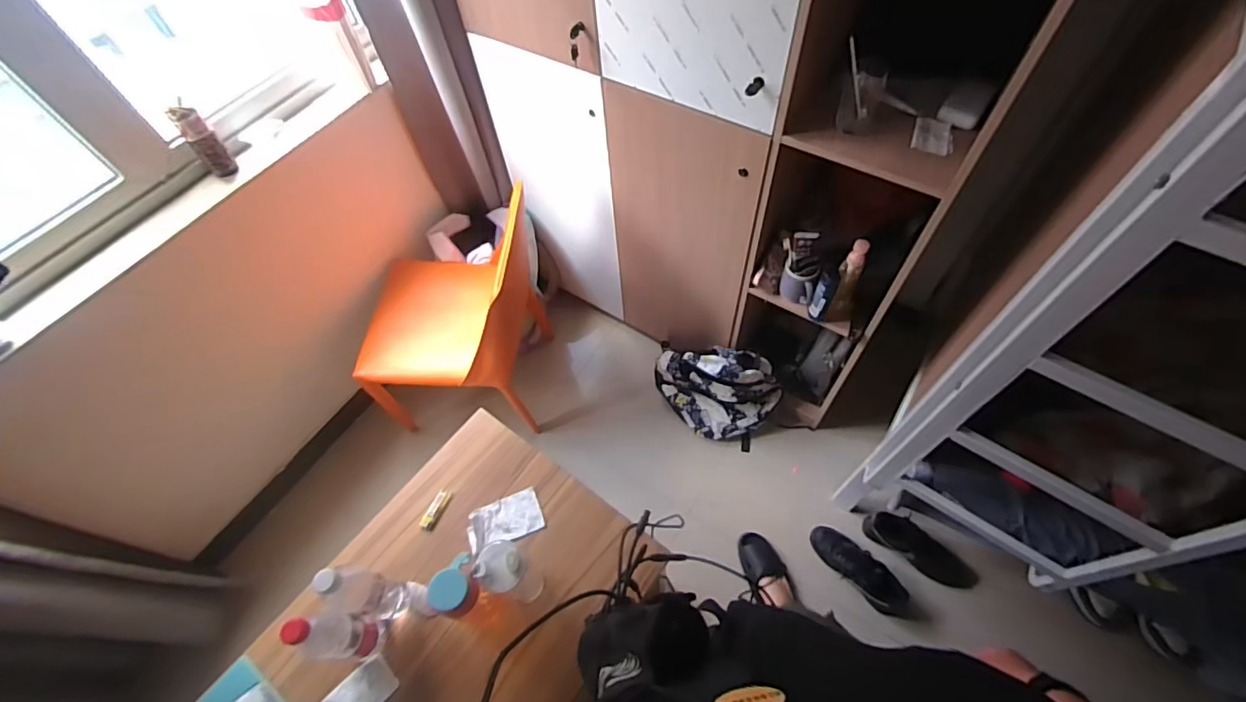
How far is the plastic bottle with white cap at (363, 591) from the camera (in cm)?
83.0
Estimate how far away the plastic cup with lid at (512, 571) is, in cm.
84.6
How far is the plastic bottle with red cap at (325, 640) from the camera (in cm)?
80.3
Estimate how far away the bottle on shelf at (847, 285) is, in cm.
133.4
